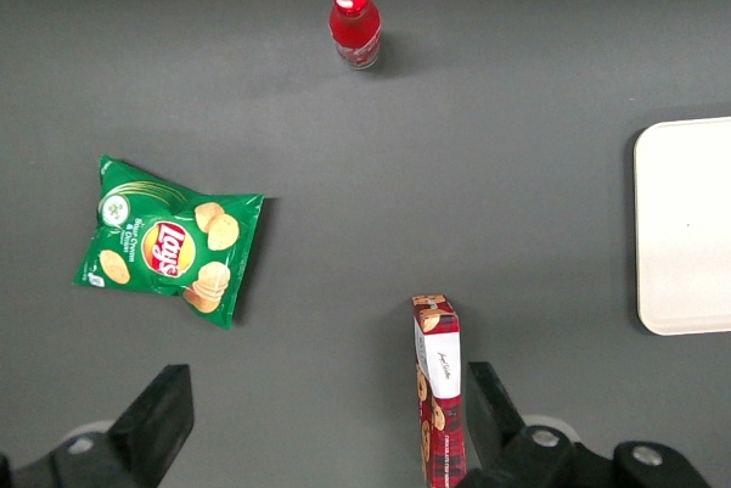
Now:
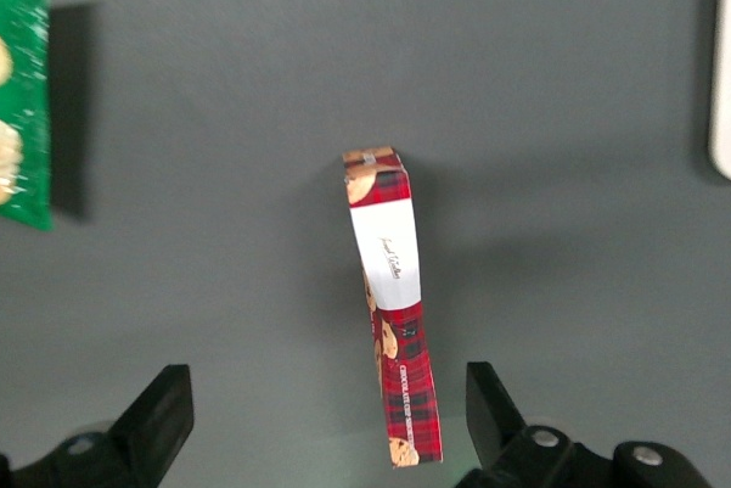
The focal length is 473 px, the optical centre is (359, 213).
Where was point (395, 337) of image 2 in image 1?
[444, 416]
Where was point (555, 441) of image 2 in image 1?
on the gripper
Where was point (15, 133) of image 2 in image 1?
[229, 272]
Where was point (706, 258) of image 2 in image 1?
[645, 383]
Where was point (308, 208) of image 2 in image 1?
[385, 328]
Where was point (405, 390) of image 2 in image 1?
[447, 452]
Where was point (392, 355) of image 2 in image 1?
[440, 428]
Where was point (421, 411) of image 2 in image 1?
[455, 470]
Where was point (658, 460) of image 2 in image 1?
on the gripper
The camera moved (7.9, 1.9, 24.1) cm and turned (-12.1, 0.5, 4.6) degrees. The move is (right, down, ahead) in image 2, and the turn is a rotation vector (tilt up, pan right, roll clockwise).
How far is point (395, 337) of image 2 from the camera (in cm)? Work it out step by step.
Same point in image 1: (444, 416)
Lens distortion: small
Corrected for the turn = (444, 416) rotated by (12.1, -0.5, -4.6) degrees = (446, 299)
Parallax in x = 446 − 395 = 51 px
Pixels from centre = 446 − 359 = 87 px
Depth = (focal length × move right − pixels from centre × move ahead) ÷ parallax = (473 × 7.9 − 87 × 24.1) ÷ 51 = (3736.7 − 2096.7) ÷ 51 = 1640 ÷ 51 = 32.2 cm
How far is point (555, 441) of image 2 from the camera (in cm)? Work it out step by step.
Same point in image 1: it moves with the camera, so can't triangulate
Estimated depth ≈ 10.1 cm
